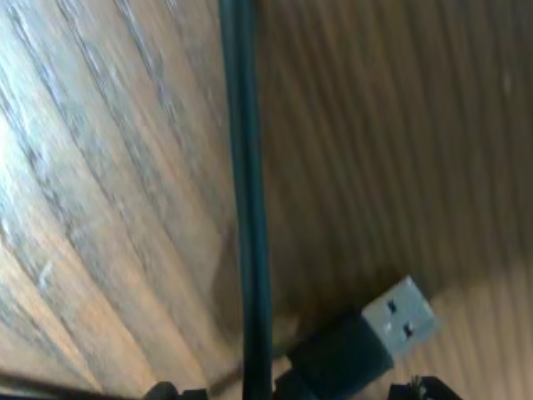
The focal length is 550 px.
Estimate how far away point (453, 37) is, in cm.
9.1
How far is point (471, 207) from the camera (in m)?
0.109
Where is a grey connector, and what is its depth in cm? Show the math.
Pixel: (397, 313)
Opposite edges: (377, 335), (426, 299)
Size in the image = √((426 − 377)² + (335 − 299)²) = 61 px
Actual size ≈ 1.3 cm
Depth = focal length × actual size / size in the image = 550 × 1.3 / 61 = 11.7 cm
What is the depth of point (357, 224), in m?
0.106
